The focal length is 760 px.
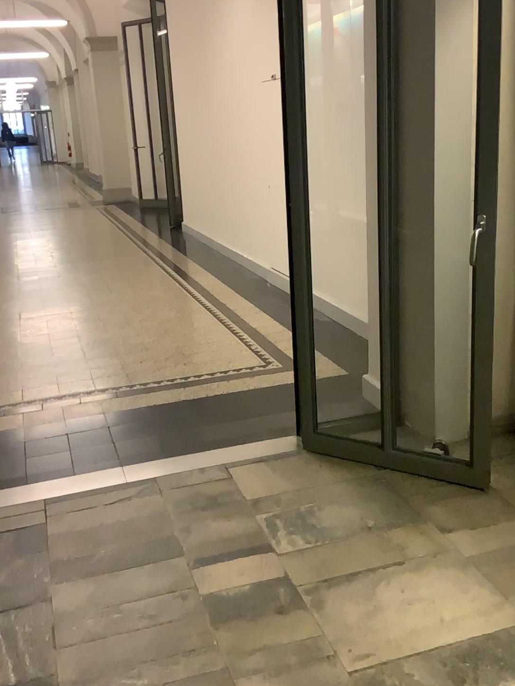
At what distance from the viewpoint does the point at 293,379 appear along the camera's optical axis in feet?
10.9

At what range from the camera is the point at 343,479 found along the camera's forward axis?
3158 millimetres

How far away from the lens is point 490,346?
2.84 metres

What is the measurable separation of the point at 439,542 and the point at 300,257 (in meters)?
1.25

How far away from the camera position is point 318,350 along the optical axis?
3.68 m

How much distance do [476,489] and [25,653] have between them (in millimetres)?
1731

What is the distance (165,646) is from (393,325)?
1683 millimetres

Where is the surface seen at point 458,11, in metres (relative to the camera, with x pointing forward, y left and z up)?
(2.86, -0.77, 1.27)

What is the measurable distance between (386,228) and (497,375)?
0.71 metres

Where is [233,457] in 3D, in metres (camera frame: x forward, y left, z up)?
(3.40, 0.11, -0.51)

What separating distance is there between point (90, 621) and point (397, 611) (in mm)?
931

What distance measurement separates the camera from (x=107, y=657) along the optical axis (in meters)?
2.20

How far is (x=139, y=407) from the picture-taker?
405cm

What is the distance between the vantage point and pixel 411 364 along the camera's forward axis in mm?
3376

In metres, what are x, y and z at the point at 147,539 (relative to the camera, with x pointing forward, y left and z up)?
(2.77, 0.40, -0.71)

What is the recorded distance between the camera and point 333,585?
2465mm

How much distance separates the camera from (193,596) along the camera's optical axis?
2441 mm

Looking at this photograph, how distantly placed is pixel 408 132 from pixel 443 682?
79.4 inches
